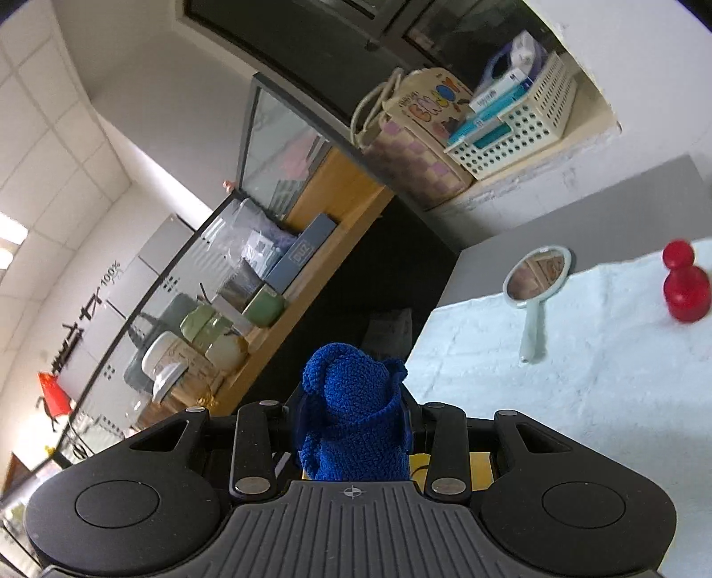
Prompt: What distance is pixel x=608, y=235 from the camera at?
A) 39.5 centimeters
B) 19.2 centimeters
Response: B)

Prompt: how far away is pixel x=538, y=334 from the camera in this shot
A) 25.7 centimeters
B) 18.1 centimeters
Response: B)

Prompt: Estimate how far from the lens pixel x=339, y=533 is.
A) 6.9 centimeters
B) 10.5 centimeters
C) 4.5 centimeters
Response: C)

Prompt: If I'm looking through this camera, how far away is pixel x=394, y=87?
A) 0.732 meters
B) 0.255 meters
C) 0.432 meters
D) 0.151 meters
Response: C)

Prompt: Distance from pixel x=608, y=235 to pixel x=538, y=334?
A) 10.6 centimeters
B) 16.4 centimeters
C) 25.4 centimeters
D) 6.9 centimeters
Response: A)

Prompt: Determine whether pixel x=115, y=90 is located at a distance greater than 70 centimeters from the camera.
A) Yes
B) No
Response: A)

